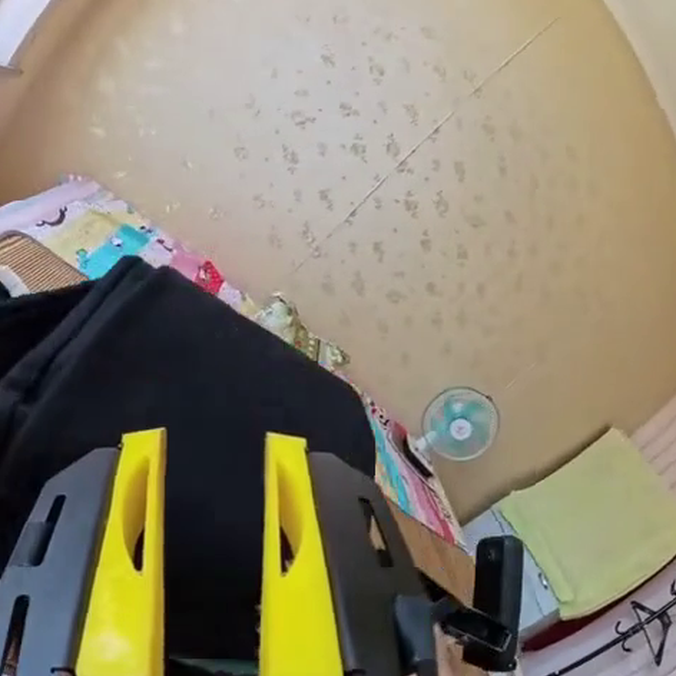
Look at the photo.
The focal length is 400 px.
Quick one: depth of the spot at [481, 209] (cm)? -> 232.1 cm from the camera.
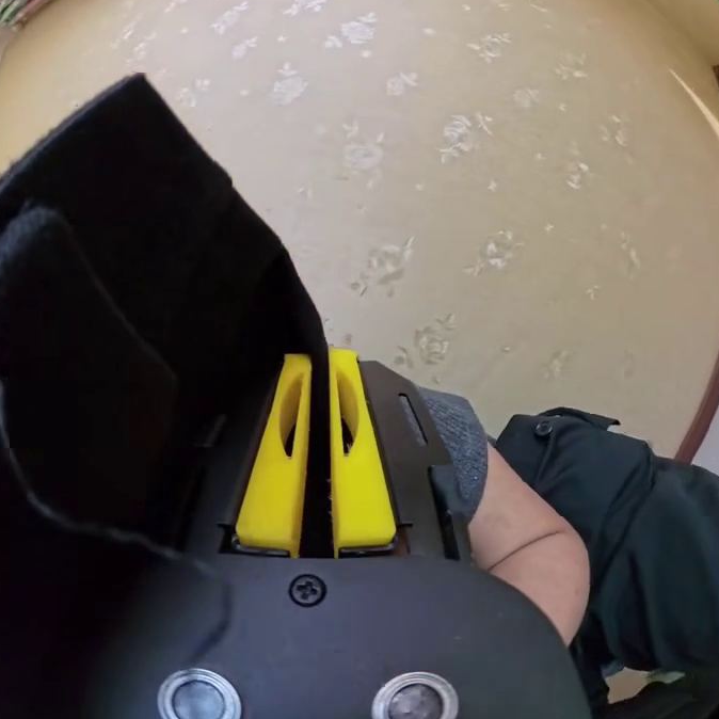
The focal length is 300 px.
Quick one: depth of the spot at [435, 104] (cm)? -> 48.2 cm from the camera.
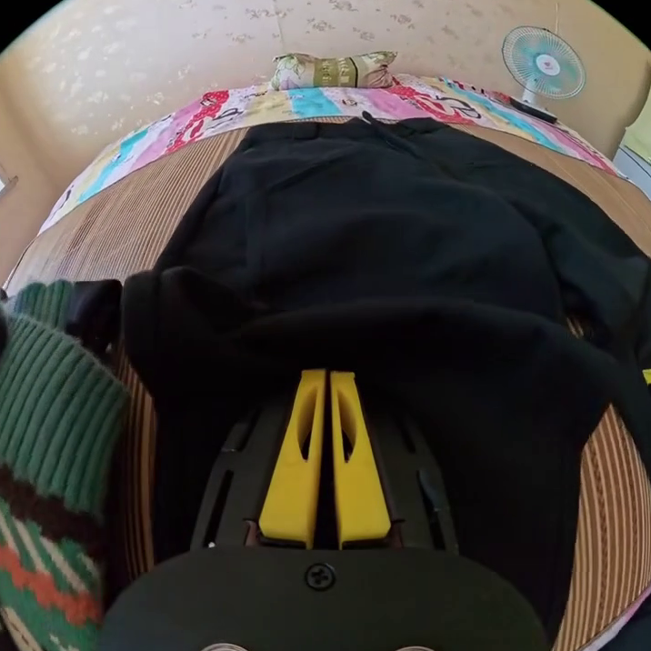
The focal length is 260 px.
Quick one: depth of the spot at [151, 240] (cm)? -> 34.0 cm from the camera.
